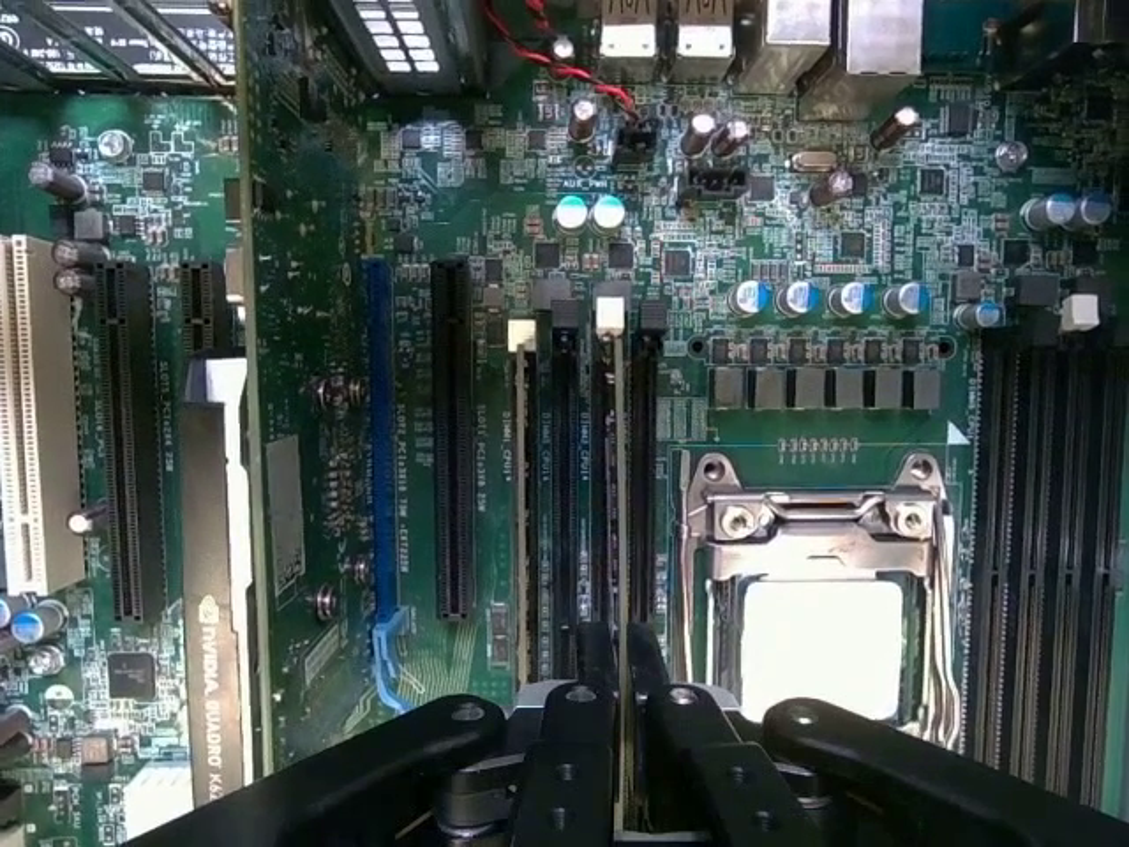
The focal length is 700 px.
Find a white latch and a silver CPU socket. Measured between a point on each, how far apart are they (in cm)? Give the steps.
White latch: at (609, 314), depth ≈ 16.1 cm
Silver CPU socket: at (821, 618), depth ≈ 18.0 cm
Offset across the image ≈ 9.4 cm
Depth offset = 18.0 - 16.1 = 1.9 cm
Total distance = √(offset across the image² + depth offset²) = √(9.4² + 1.9²) = 9.6 cm
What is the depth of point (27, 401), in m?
0.162
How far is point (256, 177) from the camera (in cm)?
10.7
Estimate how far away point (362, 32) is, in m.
0.141
